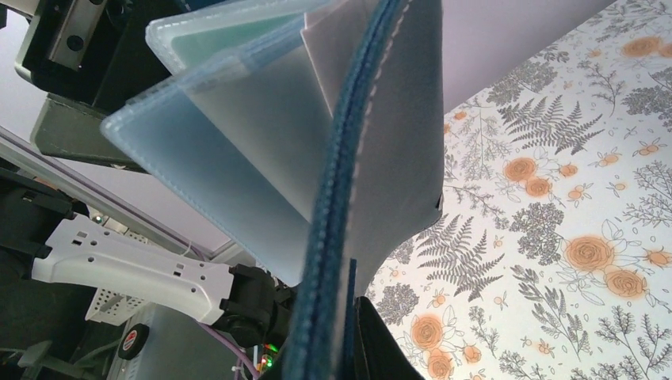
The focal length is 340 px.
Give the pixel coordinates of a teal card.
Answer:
(230,43)

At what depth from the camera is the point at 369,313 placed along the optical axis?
7.9 centimetres

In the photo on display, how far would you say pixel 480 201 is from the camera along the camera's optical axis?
1.547ft

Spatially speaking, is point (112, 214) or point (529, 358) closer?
point (529, 358)

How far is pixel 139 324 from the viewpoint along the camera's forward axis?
0.80 meters

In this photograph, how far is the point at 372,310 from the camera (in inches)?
3.18

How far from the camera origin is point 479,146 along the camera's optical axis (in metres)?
0.53

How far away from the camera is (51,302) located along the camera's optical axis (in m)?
1.80

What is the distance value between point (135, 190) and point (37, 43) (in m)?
0.63

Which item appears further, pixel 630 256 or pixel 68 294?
pixel 68 294

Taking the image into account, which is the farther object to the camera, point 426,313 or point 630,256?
point 426,313

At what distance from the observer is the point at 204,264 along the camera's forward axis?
1.406 ft

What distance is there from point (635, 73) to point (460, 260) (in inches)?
13.45

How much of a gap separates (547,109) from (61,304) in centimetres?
236.2

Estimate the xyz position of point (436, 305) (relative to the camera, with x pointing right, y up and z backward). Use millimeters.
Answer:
(122, -140, -420)

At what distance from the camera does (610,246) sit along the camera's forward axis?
34.6 centimetres

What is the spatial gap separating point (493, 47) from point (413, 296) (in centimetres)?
46.1

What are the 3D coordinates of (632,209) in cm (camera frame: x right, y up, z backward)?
(31.1, -1.7, -35.5)
